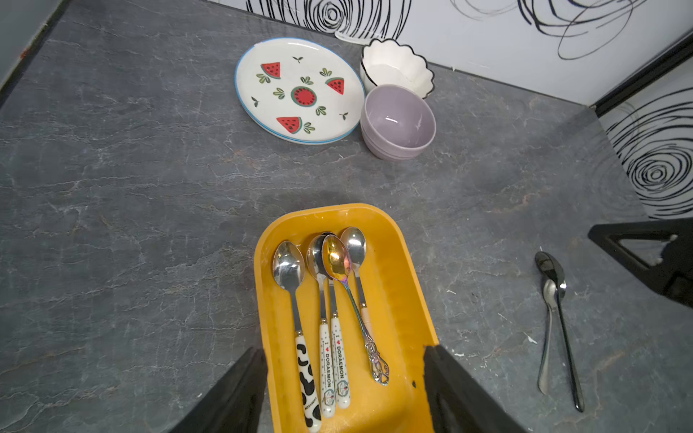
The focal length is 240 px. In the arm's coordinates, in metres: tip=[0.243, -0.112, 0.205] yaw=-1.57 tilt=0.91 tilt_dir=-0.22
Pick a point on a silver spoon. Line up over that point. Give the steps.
Silver spoon: at (287, 263)
Where the gripper would land: (297, 341)
Error right in the image ≈ -0.018 m
Error up in the image ≈ 0.078 m
Image right, in the arm's axes = (cos(yaw), sin(yaw)) = (cos(-1.57), sin(-1.57)) = (0.001, -1.000)
Image up, in the arm's axes = (-sin(yaw), cos(yaw)) = (1.000, 0.001)
Move = error right × image right + error up × image up = -0.018 × (0.001, -1.000) + 0.078 × (1.000, 0.001) = (0.078, 0.018) m
Goal = tip + move = (0.243, -0.112) + (0.078, 0.018) = (0.321, -0.094) m
Distance to move = √(0.078² + 0.018²) = 0.080 m
Lined up to begin with (within 0.02 m)? 0.080 ≥ 0.02, so no
